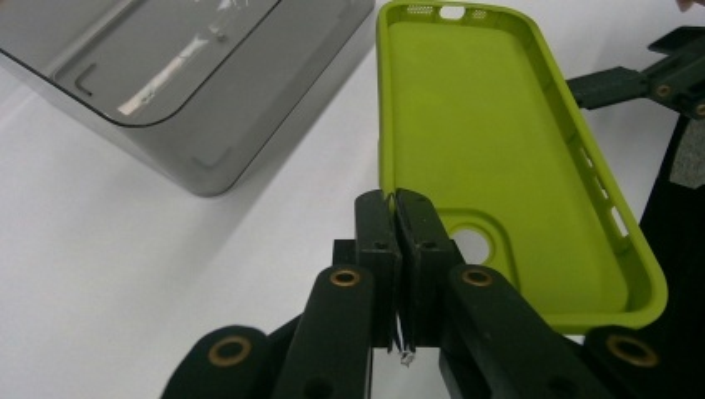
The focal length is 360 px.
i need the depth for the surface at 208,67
About 27.8cm

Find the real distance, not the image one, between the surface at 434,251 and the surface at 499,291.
About 1.5cm

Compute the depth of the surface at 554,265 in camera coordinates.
About 11.7cm

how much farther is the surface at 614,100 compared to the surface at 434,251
About 10.1cm

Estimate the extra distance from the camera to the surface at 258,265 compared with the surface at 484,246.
About 10.9cm

